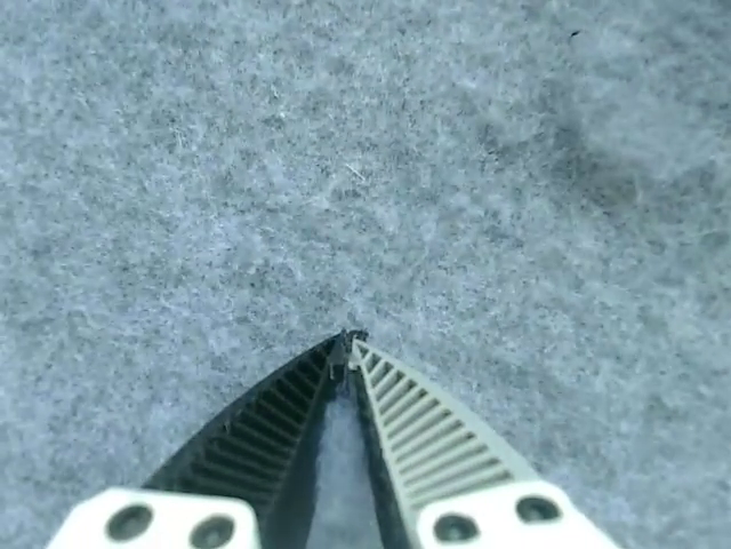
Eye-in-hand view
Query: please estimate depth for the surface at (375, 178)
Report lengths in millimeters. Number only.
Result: 134
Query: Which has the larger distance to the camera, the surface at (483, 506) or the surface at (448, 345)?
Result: surface at (448, 345)
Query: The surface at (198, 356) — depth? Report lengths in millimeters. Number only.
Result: 139
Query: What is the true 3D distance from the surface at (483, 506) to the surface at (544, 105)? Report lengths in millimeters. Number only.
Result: 98
